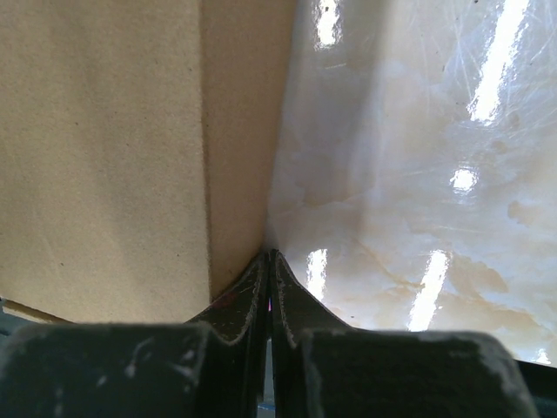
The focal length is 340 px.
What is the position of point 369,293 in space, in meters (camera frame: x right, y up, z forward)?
(0.039, -0.036, 0.148)

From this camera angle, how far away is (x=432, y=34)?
92mm

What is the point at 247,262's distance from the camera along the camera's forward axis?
12.8cm

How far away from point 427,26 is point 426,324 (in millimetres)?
117

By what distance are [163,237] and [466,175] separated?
9.5 cm

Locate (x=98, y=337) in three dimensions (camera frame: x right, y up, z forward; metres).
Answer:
(-0.017, -0.012, 0.032)

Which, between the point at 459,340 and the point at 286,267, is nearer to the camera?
the point at 459,340

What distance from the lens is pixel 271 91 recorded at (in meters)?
0.099

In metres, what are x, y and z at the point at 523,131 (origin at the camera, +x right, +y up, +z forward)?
(0.072, 0.023, 0.098)

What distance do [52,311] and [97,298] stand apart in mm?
29

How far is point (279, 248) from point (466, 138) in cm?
8.2

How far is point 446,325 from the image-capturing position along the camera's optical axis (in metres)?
0.146

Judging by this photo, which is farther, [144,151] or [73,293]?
[73,293]

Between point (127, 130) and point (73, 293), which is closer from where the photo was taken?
point (127, 130)

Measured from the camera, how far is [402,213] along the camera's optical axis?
4.84 inches

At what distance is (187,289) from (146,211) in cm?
2.7

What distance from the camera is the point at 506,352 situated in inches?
1.31

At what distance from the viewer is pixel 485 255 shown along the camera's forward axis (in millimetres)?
123

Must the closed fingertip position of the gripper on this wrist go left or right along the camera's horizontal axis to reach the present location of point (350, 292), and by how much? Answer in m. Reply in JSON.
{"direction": "right", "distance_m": 0.035}

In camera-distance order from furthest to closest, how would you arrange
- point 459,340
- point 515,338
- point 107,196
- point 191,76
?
point 515,338 > point 107,196 > point 191,76 > point 459,340

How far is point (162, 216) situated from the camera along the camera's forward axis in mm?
83

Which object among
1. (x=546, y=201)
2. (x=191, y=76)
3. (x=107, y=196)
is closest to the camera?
(x=191, y=76)

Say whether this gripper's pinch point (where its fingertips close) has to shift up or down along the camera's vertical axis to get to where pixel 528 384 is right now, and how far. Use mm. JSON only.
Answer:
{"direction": "down", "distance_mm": 58}

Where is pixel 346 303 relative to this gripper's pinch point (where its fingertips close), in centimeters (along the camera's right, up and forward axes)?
(3.5, -2.1, 0.5)

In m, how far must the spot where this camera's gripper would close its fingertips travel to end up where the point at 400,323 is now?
0.066

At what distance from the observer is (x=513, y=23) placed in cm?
8.6
